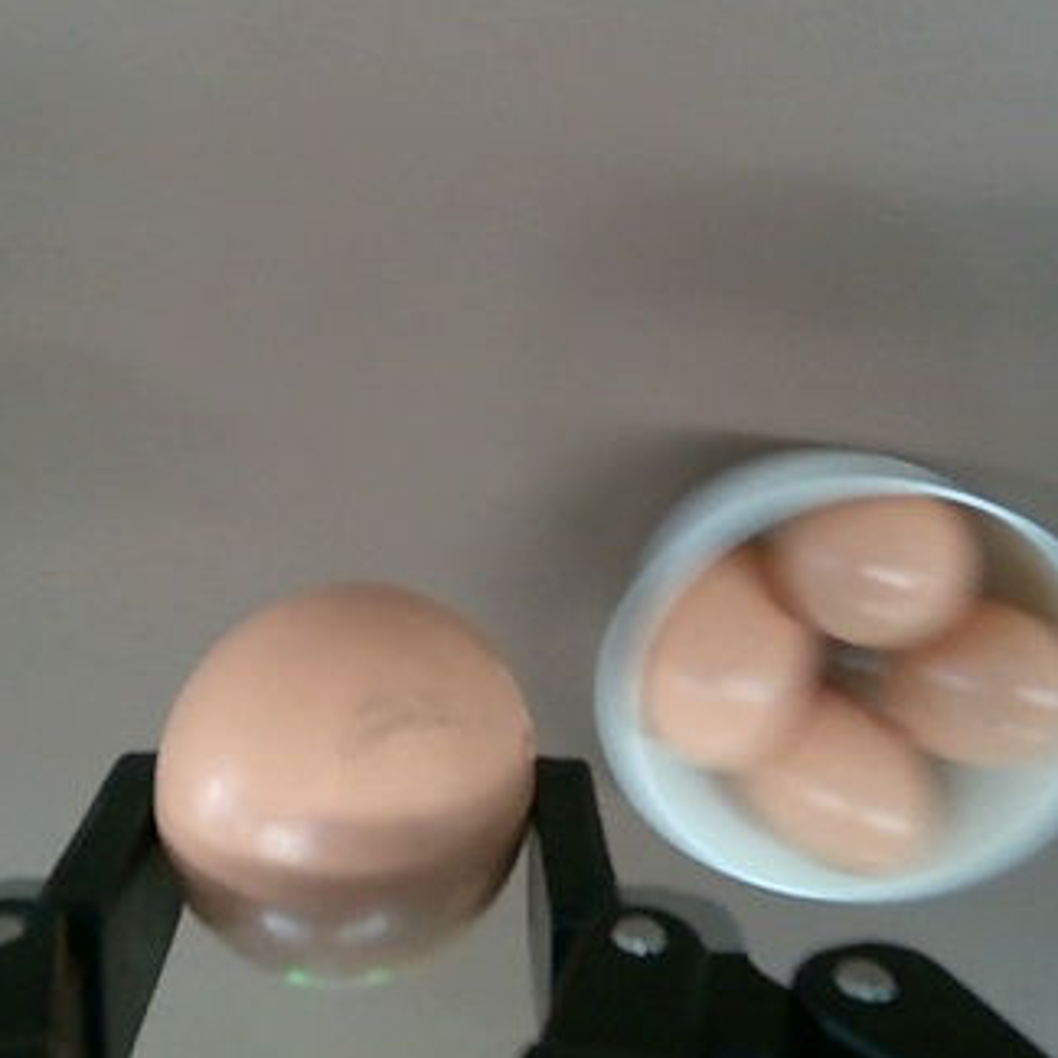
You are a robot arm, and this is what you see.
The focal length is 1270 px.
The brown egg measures 4 centimeters across.
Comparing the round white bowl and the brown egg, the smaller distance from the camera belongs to the brown egg.
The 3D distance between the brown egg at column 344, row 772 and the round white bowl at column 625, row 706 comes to 21 centimeters.
